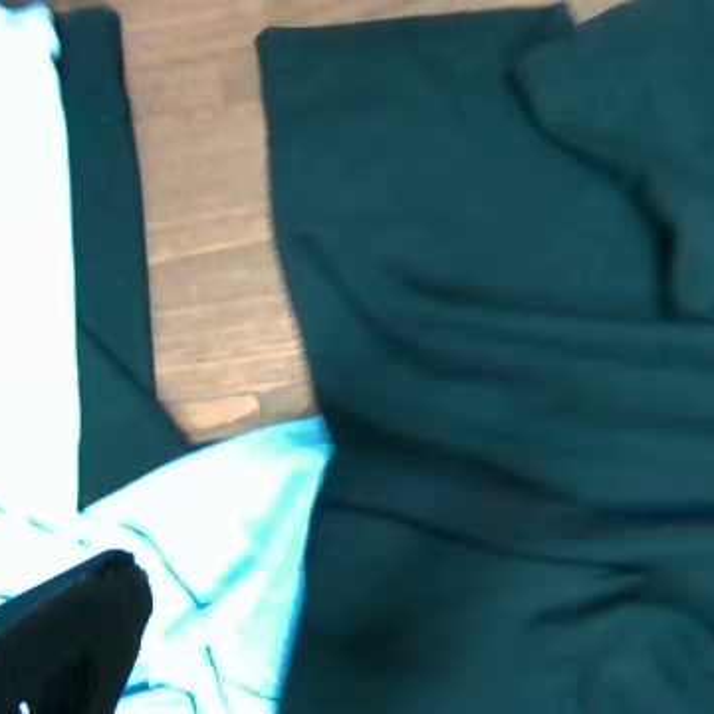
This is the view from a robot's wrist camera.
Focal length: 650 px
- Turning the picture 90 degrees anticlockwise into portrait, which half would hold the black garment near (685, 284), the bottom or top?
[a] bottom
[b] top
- b
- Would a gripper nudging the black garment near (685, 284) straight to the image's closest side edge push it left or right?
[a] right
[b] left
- a
